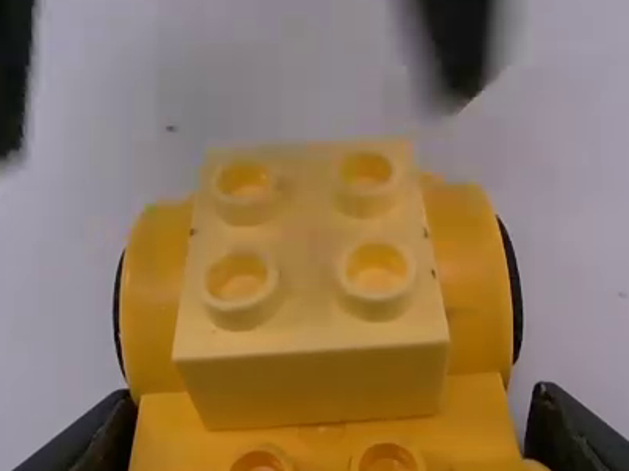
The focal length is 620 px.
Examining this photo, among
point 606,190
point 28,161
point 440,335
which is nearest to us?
point 440,335

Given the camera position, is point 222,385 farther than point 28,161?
No

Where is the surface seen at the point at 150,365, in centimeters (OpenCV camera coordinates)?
(-2.3, 1.8, 8.7)

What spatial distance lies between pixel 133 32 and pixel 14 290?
0.093 metres

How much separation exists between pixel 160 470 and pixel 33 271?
69 mm

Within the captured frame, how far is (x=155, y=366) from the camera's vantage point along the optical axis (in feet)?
0.286

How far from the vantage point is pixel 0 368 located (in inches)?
4.67

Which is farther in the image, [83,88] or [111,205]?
[83,88]

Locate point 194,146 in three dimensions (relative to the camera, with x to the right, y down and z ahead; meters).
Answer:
(-0.030, -0.022, 0.152)

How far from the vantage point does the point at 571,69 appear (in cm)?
15.9

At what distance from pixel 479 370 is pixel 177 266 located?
0.045m

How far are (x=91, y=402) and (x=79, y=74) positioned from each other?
0.102m

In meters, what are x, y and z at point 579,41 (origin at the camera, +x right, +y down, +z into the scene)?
(0.074, -0.054, 0.165)

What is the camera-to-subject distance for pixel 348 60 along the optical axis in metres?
0.168

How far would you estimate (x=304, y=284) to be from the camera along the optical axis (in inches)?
2.99

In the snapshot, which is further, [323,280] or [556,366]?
[556,366]

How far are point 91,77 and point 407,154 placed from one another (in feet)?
0.395

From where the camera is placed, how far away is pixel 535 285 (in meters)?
0.119

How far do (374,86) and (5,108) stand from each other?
105 mm

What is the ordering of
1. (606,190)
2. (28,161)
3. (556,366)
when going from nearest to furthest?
1. (556,366)
2. (606,190)
3. (28,161)

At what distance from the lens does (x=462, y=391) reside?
0.279 ft

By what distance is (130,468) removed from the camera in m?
0.082

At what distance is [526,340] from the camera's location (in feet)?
0.368
